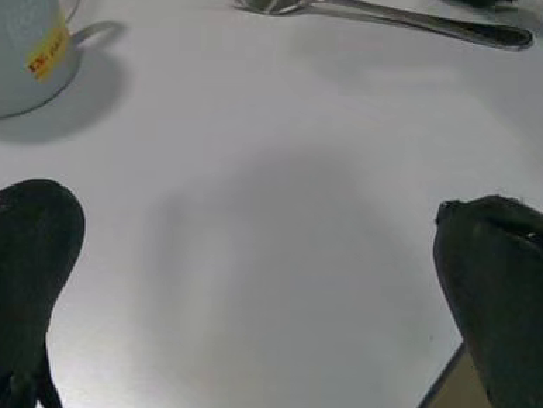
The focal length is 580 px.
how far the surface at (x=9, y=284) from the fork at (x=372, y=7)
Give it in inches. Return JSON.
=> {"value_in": 12.0}
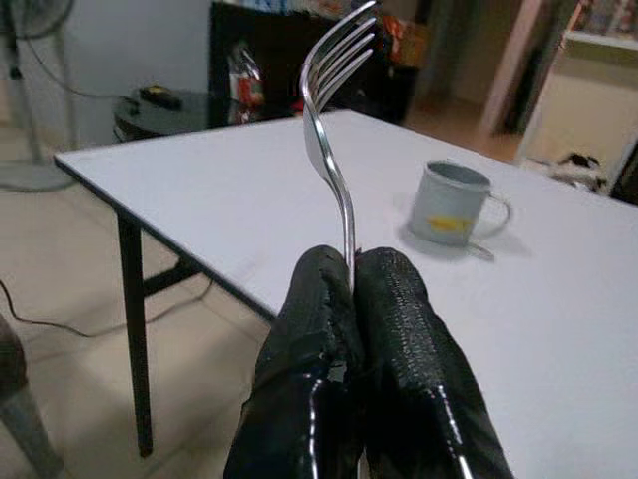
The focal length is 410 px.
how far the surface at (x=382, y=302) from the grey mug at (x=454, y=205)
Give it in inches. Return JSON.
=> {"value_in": 14.9}
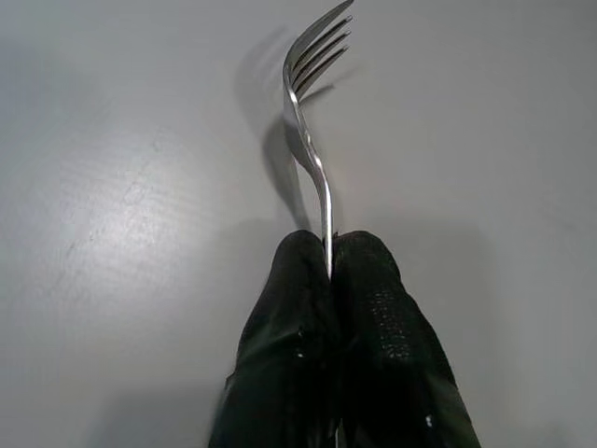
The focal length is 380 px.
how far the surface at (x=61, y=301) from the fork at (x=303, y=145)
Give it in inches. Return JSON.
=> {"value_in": 2.9}
